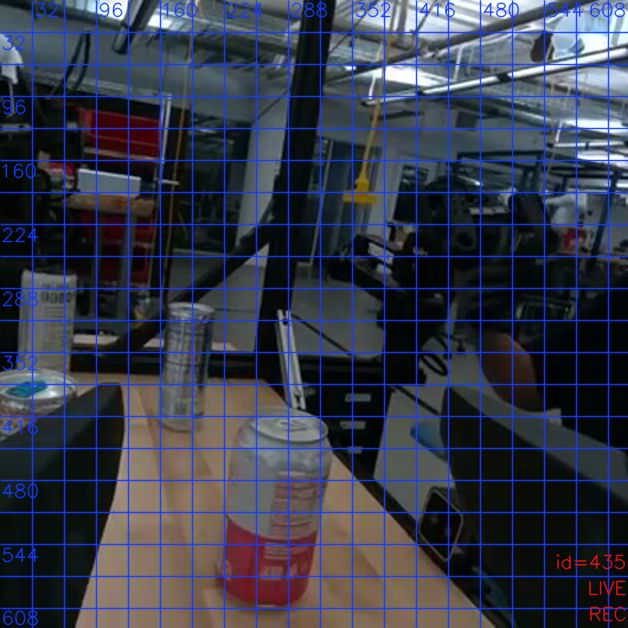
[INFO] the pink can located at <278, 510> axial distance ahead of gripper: 7.7 inches
